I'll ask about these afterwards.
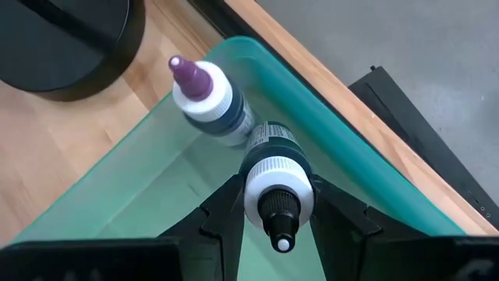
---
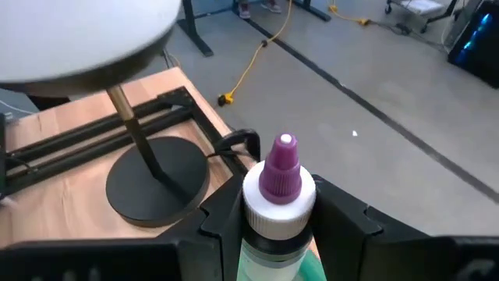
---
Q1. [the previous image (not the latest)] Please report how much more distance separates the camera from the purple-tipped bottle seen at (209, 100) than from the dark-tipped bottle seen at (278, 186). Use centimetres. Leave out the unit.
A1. 2.9

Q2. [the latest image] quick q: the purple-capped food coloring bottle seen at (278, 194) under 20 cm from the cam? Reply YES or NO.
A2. YES

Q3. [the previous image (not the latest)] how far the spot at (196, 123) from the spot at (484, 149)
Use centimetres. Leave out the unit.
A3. 122.9

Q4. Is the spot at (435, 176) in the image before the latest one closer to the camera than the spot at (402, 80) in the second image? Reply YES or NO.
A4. YES

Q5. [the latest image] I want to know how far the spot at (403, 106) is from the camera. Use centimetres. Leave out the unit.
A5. 181.6

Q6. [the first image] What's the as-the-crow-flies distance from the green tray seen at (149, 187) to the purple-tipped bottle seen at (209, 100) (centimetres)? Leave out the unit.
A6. 13.8

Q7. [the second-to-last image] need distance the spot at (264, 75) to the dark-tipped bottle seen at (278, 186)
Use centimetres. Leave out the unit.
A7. 10.9

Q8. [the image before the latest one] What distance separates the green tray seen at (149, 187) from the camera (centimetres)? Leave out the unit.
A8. 22.1

